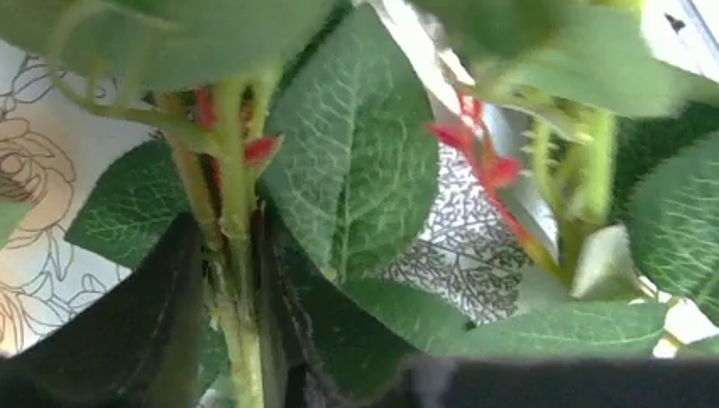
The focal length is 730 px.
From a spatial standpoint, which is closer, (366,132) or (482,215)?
(366,132)

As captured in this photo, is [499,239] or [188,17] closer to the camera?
[188,17]

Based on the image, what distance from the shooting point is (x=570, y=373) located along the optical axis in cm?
3.6

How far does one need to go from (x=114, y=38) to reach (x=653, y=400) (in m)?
0.072

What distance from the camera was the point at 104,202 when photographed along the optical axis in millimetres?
139

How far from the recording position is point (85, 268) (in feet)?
0.495

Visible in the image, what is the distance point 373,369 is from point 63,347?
1.31 inches

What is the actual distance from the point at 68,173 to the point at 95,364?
0.078 metres

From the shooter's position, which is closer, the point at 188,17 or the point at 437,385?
the point at 437,385

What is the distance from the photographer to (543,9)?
93 mm

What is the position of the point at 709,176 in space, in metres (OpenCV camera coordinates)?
(0.056, -0.005, 0.129)

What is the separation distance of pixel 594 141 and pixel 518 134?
0.018 meters

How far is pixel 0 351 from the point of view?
156 millimetres

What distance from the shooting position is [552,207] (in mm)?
144

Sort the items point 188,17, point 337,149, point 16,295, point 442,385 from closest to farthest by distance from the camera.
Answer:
point 442,385 < point 188,17 < point 337,149 < point 16,295

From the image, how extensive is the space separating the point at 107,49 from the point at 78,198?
0.064 metres

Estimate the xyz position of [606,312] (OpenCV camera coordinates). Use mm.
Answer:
(43, 19, 142)

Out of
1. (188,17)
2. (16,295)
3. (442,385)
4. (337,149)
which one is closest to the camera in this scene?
(442,385)

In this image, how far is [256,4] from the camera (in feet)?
0.287

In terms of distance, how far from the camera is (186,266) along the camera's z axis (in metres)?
0.110

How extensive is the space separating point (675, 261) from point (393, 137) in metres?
0.051

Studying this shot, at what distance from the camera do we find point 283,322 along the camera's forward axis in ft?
0.310

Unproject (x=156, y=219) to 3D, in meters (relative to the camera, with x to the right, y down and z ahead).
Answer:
(-0.039, 0.003, 0.138)
